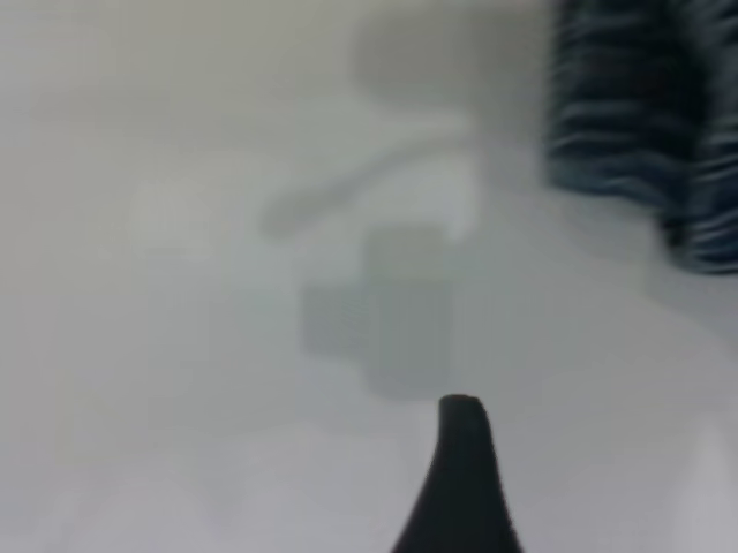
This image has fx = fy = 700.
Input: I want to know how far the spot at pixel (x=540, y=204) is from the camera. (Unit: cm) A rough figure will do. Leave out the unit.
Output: 18
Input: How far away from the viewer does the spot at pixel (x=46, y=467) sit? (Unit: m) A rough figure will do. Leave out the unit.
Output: 0.20
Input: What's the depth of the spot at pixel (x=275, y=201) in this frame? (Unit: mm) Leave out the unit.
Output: 188
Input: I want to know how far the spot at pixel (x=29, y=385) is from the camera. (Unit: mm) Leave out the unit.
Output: 200
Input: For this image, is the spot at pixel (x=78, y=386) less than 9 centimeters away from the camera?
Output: no
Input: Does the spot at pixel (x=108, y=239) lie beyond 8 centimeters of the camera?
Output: yes
